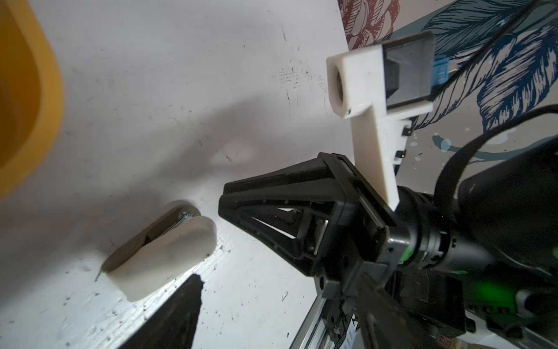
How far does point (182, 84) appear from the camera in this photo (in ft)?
0.56

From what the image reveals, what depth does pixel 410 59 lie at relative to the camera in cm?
9.6

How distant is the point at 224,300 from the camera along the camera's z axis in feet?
0.61

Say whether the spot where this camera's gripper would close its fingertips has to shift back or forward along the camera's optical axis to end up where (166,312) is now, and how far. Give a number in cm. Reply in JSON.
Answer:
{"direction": "back", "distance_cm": 2.5}

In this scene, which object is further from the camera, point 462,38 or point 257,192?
point 462,38

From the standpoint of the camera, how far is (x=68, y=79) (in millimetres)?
122

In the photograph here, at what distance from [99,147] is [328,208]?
15.3cm

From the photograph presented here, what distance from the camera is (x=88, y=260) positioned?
0.12 metres

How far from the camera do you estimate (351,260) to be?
11.1cm

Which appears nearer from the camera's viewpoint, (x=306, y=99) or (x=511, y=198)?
(x=511, y=198)

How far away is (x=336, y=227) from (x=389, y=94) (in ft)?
0.24

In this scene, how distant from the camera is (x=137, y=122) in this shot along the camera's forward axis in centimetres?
14.6

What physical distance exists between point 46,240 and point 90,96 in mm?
85

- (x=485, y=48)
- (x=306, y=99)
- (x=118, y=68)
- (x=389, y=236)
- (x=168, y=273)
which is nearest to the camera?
(x=389, y=236)

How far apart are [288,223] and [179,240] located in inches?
3.01

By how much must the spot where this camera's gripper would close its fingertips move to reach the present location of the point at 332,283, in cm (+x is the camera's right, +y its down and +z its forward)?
(3.4, 1.5, 2.7)

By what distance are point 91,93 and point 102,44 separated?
34mm

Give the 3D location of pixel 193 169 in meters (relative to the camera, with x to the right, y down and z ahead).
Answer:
(-0.074, -0.001, 0.173)

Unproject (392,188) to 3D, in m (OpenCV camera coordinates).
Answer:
(0.067, 0.010, 0.115)

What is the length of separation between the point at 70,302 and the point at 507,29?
600 mm

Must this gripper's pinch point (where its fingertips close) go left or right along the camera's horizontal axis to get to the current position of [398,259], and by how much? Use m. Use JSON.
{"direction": "right", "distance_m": 0.064}

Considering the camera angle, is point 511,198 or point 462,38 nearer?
point 511,198

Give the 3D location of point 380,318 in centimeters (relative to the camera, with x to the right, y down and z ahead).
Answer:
(3.8, 5.2, 7.3)

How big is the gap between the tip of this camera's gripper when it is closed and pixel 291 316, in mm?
198

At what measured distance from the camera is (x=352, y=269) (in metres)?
0.11

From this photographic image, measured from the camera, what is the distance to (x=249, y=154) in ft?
0.71

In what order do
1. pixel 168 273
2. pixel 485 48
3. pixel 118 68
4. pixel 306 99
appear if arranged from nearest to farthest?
pixel 168 273 → pixel 118 68 → pixel 306 99 → pixel 485 48
